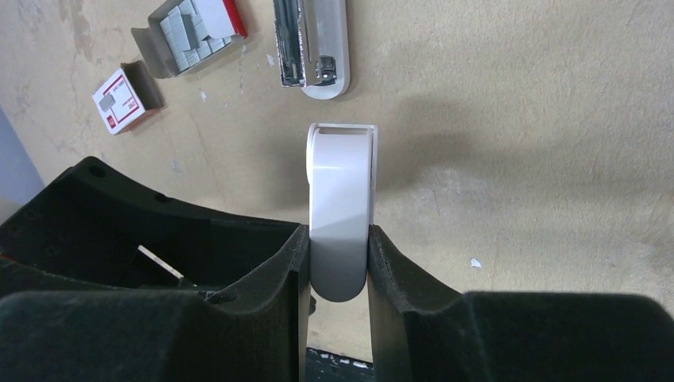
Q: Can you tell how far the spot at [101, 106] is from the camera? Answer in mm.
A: 293 millimeters
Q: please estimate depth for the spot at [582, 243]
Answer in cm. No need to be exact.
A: 16 centimeters
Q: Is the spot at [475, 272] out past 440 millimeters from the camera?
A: no
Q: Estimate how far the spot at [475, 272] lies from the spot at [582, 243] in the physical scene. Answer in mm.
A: 54 millimeters
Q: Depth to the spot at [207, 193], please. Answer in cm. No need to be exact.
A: 29 centimeters
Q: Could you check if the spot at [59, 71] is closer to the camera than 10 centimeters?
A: no
